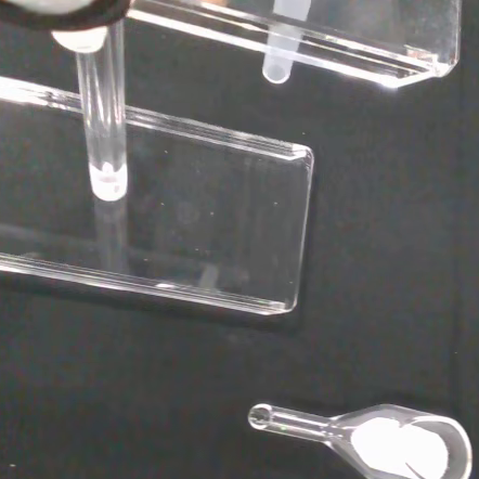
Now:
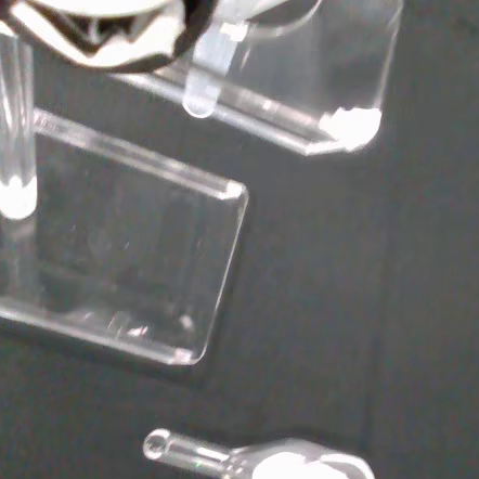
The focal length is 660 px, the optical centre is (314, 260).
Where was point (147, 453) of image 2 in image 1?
[253, 425]
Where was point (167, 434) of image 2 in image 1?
[270, 407]
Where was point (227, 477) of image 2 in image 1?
[328, 442]
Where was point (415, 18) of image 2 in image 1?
out of view
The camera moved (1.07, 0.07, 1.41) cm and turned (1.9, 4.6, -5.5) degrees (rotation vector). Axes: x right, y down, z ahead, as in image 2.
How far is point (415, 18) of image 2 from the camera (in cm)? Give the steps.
Same point in image 1: out of view, so can't triangulate
Estimated depth ≈ 43.7 cm
